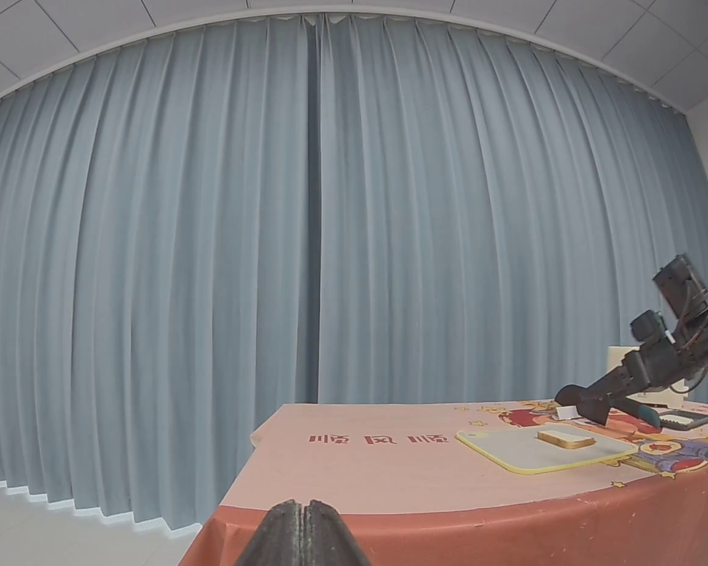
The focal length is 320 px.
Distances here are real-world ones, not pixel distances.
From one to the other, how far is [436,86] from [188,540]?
8.480 ft

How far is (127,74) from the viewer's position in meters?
1.51

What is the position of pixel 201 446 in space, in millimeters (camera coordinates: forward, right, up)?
(1164, -660, -714)

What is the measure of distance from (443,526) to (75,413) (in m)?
1.75

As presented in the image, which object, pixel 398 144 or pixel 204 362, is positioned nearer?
pixel 204 362

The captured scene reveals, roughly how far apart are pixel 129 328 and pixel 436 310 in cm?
139.2

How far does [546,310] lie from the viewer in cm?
144.5

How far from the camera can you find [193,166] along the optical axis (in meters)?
1.41

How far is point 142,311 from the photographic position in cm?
126.5

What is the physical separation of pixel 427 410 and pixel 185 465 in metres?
1.15

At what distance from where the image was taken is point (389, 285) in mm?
1400

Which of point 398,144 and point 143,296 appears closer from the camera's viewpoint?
point 143,296

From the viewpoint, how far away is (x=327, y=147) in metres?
1.45

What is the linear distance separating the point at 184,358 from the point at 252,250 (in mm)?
574

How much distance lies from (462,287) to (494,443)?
100.4 cm

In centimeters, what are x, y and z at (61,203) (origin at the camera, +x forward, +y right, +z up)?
(131.4, -157.4, 53.6)

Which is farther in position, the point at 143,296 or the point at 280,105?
the point at 280,105

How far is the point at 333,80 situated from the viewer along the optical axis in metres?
1.55

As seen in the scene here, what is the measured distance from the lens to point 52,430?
1.06 meters

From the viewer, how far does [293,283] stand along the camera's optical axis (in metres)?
1.31

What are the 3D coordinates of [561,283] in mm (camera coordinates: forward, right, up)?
(1494, 1032, 35)
